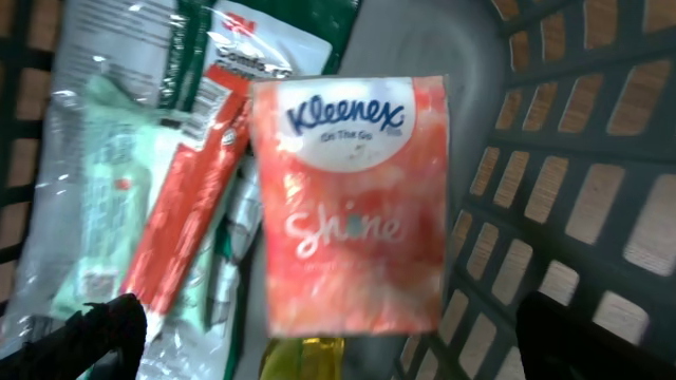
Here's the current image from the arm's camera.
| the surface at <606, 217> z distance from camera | 10.2 centimeters |
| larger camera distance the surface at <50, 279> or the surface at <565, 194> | the surface at <50, 279> |
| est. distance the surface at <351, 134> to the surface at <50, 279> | 19.9 centimeters |
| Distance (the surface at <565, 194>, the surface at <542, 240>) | 1.8 centimeters |
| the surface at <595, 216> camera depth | 10.6 centimeters |
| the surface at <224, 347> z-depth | 20.3 centimeters |
